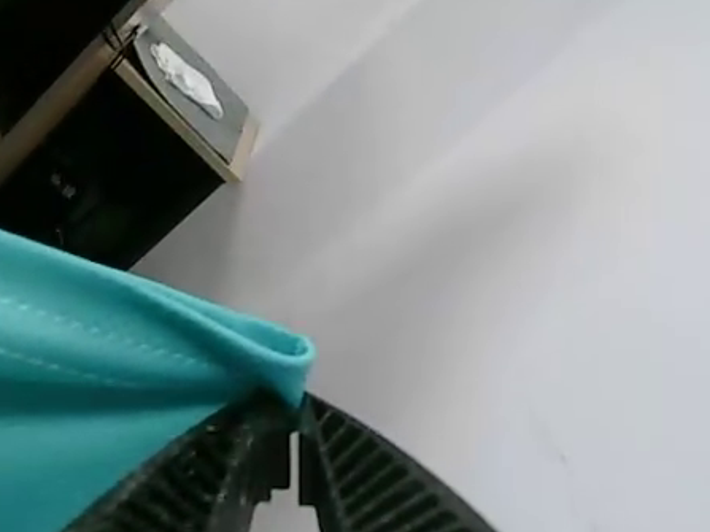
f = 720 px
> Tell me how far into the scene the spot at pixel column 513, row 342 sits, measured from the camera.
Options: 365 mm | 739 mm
739 mm
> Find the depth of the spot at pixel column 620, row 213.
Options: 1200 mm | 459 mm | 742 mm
742 mm
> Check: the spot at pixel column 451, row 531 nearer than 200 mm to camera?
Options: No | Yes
Yes
